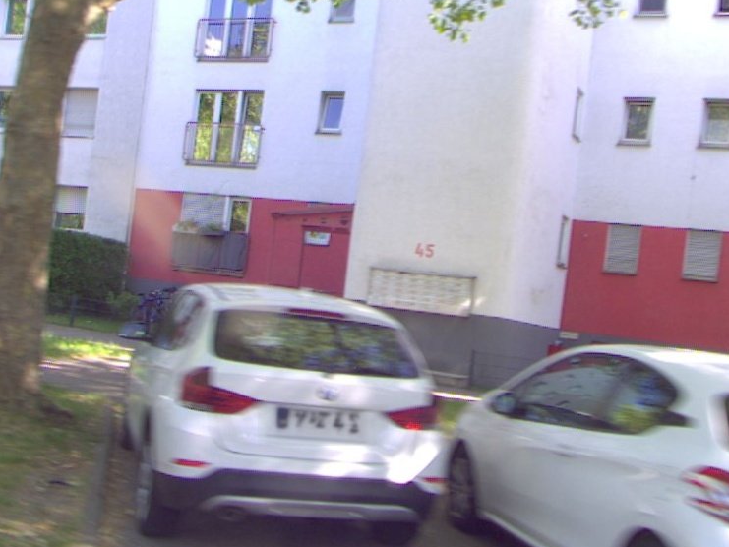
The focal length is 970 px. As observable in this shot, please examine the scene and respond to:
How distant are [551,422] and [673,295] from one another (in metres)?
16.0

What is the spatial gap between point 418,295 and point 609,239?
18.0 ft

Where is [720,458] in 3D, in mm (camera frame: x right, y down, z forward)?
(1609, 809, 4345)

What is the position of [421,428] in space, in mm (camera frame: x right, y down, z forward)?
(335, 871, 5626)

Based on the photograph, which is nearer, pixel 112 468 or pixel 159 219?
pixel 112 468

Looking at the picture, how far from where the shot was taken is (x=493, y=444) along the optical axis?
647cm

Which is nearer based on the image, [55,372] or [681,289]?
[55,372]

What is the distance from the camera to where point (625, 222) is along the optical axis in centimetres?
2163

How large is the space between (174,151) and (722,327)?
1491 cm

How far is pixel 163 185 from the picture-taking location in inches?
1060

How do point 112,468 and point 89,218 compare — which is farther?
point 89,218

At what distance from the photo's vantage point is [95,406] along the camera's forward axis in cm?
1025

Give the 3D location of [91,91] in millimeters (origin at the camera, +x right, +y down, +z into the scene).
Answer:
(-7873, -5007, 28368)

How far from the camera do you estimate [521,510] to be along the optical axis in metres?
5.90

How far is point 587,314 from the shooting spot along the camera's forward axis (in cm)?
2178

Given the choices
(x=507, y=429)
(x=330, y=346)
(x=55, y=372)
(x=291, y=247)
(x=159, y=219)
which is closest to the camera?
(x=507, y=429)

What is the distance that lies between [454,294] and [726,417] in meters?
13.9

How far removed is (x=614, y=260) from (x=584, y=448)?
671 inches

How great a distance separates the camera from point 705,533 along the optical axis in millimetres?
4200

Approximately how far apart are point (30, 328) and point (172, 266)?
18616 mm

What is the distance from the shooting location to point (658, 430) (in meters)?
4.87

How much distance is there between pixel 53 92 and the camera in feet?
26.3

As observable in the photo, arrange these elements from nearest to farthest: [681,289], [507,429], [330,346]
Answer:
[507,429], [330,346], [681,289]
